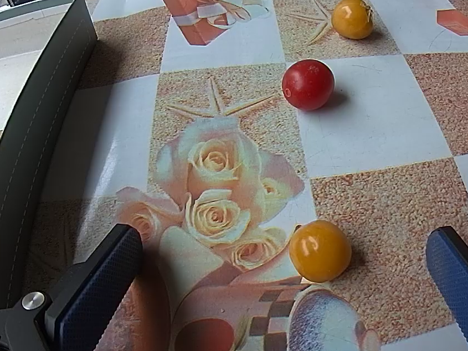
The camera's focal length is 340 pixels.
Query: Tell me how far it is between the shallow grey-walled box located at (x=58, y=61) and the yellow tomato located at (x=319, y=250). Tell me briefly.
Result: Straight line: 14.6 cm.
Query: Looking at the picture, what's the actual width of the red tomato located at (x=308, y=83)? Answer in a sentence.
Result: It measures about 2.1 cm.
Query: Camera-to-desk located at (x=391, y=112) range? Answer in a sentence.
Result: It's roughly 15.1 cm from the lens.
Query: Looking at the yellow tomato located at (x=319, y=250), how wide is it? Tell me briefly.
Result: Looks like 1.9 cm.
